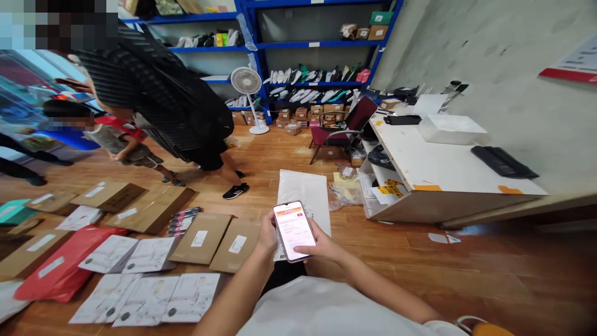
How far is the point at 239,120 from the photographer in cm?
268.2

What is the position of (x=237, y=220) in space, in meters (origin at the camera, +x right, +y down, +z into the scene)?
(-0.535, 0.641, 1.320)

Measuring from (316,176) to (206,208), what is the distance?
150.3 centimetres

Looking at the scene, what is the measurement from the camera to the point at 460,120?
40.13 inches

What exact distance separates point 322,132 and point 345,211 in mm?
1250

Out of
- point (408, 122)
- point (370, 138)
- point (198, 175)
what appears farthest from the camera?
point (198, 175)

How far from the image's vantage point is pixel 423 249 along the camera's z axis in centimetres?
123.5

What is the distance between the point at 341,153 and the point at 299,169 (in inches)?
28.50

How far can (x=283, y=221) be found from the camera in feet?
1.136

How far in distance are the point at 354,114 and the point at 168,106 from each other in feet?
5.115

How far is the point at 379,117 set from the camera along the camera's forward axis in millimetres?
1273

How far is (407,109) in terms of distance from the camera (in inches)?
51.62

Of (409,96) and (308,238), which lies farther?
(409,96)

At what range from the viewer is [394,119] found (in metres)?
1.214

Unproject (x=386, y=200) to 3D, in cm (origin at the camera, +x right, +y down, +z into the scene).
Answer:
(65.4, 31.4, 105.3)

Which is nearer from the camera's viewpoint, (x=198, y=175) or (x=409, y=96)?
(x=409, y=96)

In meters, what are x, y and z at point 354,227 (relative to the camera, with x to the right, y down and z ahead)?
(0.539, 0.732, 1.348)

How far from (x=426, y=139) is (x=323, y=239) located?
119.0 centimetres

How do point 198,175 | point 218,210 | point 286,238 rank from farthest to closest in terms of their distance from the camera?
1. point 198,175
2. point 218,210
3. point 286,238

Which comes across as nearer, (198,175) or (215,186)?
(215,186)

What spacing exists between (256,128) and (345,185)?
1.963 meters

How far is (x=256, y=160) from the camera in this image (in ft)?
6.389

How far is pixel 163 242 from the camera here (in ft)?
3.791
